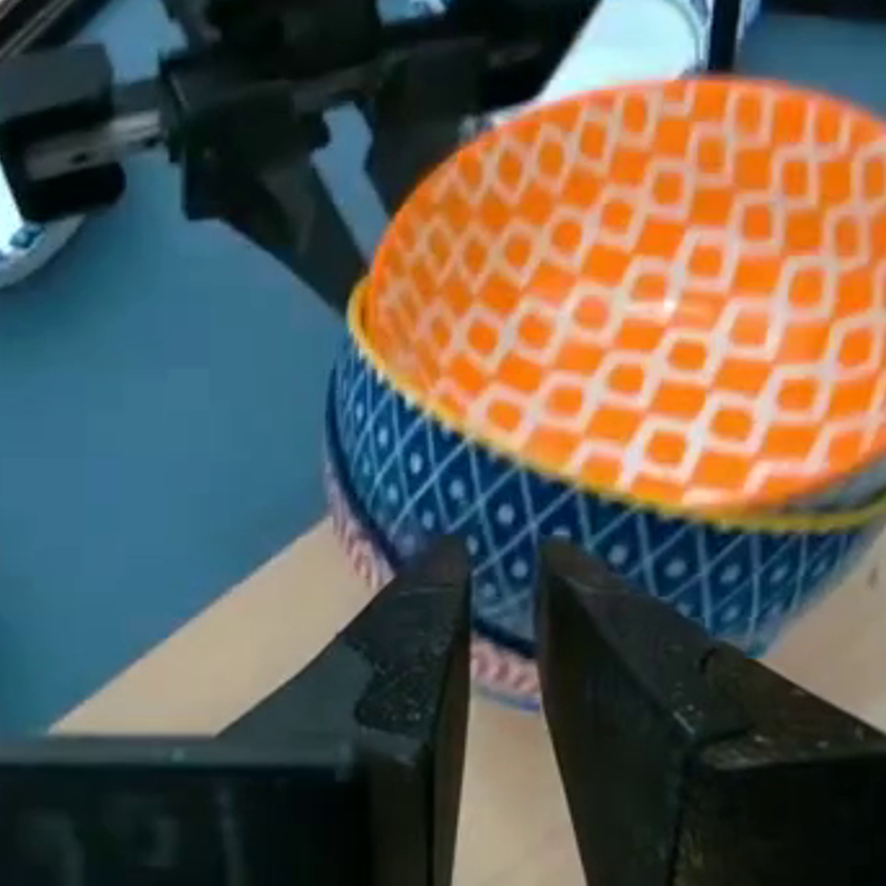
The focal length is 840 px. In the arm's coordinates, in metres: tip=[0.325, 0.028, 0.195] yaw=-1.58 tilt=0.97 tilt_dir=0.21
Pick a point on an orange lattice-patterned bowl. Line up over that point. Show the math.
Orange lattice-patterned bowl: at (678, 293)
Spot straight below the gripper: (648, 803)
Gap right in the image ~ 0.031 m
Gap up in the image ~ 0.082 m
Image right, in the arm's axes = (cos(yaw), sin(yaw)) = (cos(-1.58), sin(-1.58)) = (-0.009, -1.000)
Image up, in the arm's axes = (-sin(yaw), cos(yaw)) = (1.000, -0.009)
Move = gap right * image right + gap up * image up = 0.031 * (-0.009, -1.000) + 0.082 * (1.000, -0.009) = (0.082, -0.032) m
Goal = tip + move = (0.325, 0.028) + (0.082, -0.032) = (0.407, -0.004) m
Distance to move = sqrt(0.082**2 + (-0.032)**2) = 0.088 m
Lined up before the move (within 0.02 m)? 0.088 >= 0.02, so no
